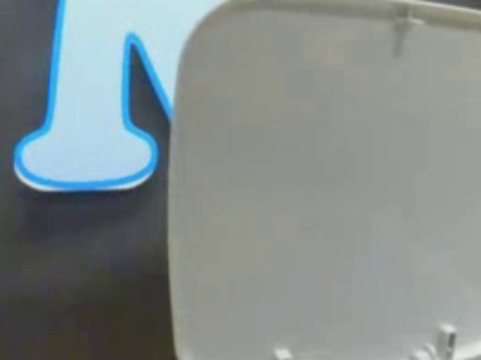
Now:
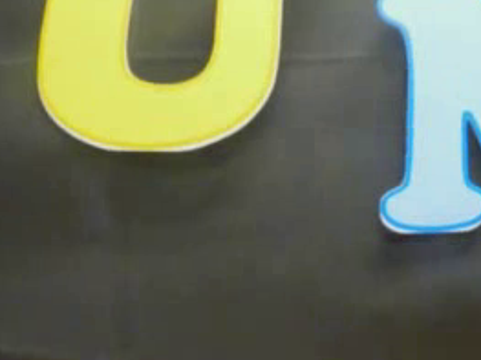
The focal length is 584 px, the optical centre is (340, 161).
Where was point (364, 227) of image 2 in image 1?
[3, 183]
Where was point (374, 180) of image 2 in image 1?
[15, 123]
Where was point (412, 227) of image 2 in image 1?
[55, 183]
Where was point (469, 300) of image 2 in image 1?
[140, 277]
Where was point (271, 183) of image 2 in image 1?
out of view
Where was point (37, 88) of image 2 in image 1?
out of view
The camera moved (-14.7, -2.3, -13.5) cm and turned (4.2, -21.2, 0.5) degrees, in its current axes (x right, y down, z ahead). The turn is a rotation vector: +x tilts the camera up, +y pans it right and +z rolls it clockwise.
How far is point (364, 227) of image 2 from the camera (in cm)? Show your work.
Same point in image 1: (3, 183)
Lens distortion: too large to triangulate
Estimated depth ≈ 67.2 cm
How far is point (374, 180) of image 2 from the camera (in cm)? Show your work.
Same point in image 1: (15, 123)
Lens distortion: too large to triangulate
Estimated depth ≈ 67.4 cm
